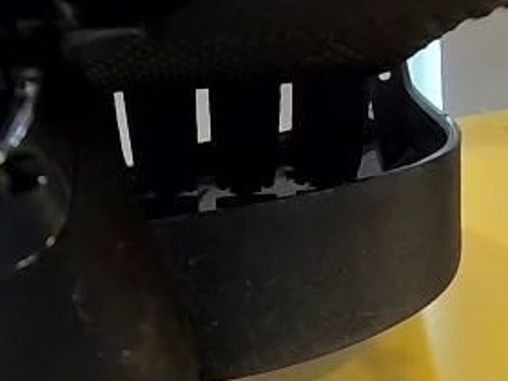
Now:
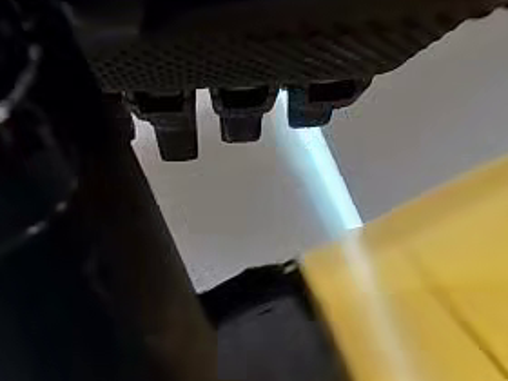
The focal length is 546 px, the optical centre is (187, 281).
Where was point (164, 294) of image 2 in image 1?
on the gripper
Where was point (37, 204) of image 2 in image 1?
on the gripper
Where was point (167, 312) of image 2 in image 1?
on the gripper
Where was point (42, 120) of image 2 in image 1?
on the gripper
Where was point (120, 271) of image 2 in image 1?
on the gripper
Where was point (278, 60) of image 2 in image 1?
on the gripper
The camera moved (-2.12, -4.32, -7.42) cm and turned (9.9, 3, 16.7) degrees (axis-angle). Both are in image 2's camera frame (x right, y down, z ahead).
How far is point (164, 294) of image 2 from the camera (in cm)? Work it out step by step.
Same point in image 1: it moves with the camera, so can't triangulate
Depth by eye ~ 6.0 cm
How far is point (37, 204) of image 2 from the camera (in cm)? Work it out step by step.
Same point in image 1: it moves with the camera, so can't triangulate
Depth by eye ~ 4.9 cm
